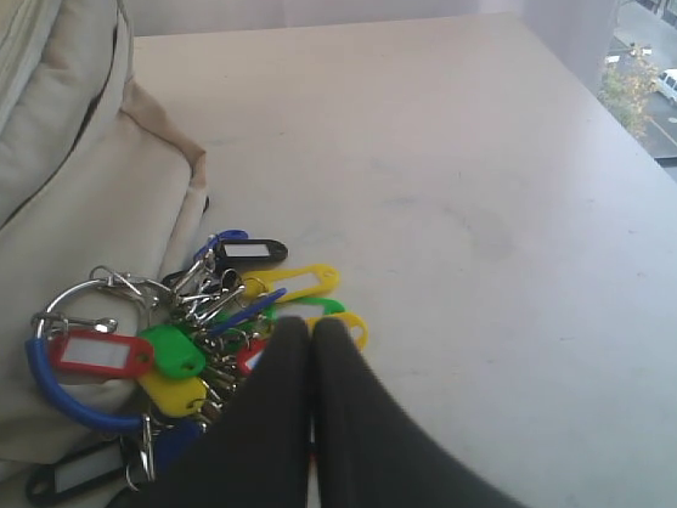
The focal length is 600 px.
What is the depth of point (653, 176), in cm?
43.0
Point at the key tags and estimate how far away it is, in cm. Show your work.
Location: (173, 355)
Opposite edges: (154, 362), (191, 341)
Apparent size = √((191 − 154)² + (362 − 341)²) = 43 px
Real size ≈ 2.0 cm
Depth = focal length × real size ÷ apparent size = 600 × 2.0 ÷ 43 = 27.9 cm
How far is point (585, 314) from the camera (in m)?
0.331
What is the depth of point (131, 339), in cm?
29.6
